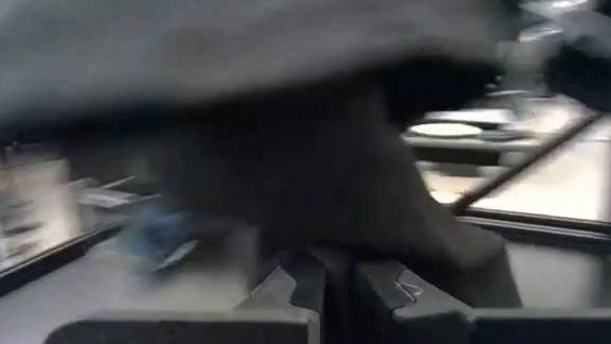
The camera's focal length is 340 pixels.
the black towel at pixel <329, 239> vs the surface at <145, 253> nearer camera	the black towel at pixel <329, 239>
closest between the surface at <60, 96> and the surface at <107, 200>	the surface at <60, 96>
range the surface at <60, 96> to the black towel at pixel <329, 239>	7.5 cm
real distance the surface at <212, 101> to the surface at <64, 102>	3.7 cm
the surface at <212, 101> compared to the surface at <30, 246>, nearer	the surface at <212, 101>
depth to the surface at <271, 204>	9.1 cm
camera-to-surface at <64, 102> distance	8.1 cm
